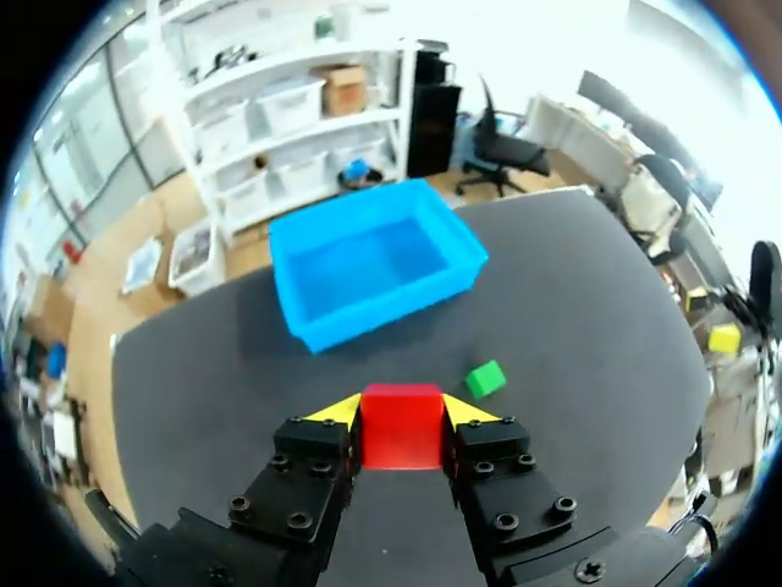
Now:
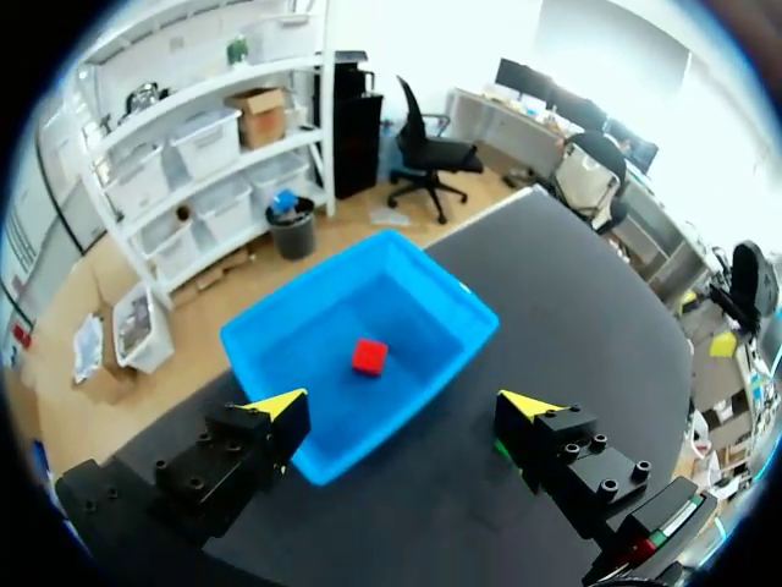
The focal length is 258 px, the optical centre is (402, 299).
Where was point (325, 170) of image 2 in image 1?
[399, 147]
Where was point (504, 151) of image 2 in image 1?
[579, 164]
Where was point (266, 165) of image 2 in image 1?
[345, 134]
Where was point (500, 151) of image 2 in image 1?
[576, 163]
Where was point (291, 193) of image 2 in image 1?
[364, 163]
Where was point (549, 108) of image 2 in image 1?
[625, 126]
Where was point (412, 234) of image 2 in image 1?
hidden
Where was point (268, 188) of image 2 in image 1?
[343, 155]
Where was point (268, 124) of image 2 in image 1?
[349, 96]
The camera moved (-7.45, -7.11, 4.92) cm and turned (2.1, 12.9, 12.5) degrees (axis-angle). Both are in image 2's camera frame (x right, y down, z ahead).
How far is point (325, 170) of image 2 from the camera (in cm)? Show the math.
In image 1: (399, 147)
Lens distortion: too large to triangulate
Depth ≈ 121.6 cm
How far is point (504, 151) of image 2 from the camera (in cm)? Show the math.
In image 1: (579, 164)
Lens distortion: too large to triangulate
Depth ≈ 247.3 cm
